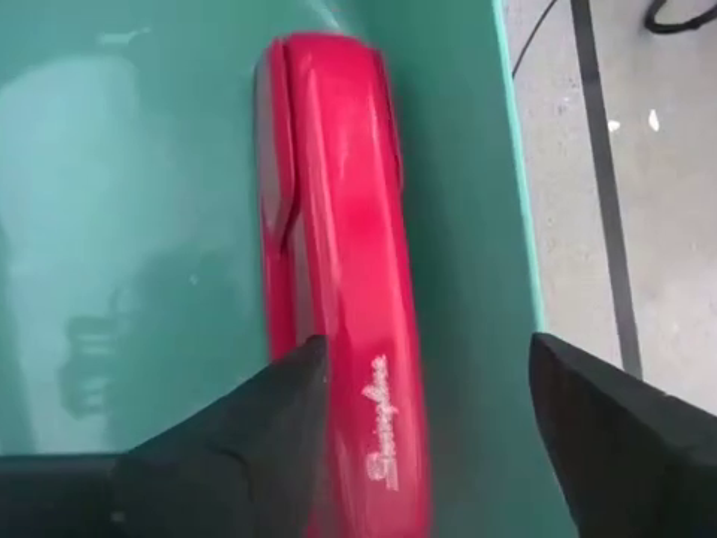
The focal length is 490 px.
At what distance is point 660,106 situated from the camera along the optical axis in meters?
1.382

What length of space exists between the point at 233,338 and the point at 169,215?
0.048m

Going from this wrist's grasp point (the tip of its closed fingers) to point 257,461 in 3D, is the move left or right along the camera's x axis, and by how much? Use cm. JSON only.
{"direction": "left", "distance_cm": 3.0}

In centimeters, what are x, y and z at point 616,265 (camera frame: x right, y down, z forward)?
(71.3, -1.0, 129.6)

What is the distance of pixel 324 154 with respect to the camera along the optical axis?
13.9 centimetres

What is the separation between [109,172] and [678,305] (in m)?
1.573

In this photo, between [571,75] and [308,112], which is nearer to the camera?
[308,112]

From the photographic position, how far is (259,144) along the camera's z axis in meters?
0.170

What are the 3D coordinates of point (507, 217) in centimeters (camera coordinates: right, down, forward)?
(4.3, -1.5, 13.8)

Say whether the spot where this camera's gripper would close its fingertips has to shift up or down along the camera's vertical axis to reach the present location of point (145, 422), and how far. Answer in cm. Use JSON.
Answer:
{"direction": "down", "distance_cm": 3.3}

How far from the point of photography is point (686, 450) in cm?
5.8

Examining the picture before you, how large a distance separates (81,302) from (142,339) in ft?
0.073

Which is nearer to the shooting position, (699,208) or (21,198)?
(21,198)

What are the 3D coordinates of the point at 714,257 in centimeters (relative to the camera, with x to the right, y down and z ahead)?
(109.7, -3.5, 141.7)

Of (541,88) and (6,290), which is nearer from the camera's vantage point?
(6,290)

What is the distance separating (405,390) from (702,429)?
88 millimetres

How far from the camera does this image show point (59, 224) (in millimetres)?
163

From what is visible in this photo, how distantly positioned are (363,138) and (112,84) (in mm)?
91

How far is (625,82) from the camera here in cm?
134.2

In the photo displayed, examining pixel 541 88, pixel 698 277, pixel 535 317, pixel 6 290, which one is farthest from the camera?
pixel 698 277

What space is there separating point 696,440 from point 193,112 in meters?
0.174

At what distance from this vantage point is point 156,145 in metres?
0.172

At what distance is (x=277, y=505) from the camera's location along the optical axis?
71 mm

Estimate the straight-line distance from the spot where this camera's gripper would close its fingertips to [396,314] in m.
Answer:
0.037

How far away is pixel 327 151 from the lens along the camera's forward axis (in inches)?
5.49

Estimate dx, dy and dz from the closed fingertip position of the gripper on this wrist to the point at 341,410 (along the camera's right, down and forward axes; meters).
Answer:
(-0.022, 0.020, 0.029)

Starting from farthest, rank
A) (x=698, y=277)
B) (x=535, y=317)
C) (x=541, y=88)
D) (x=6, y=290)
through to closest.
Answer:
(x=698, y=277)
(x=541, y=88)
(x=6, y=290)
(x=535, y=317)
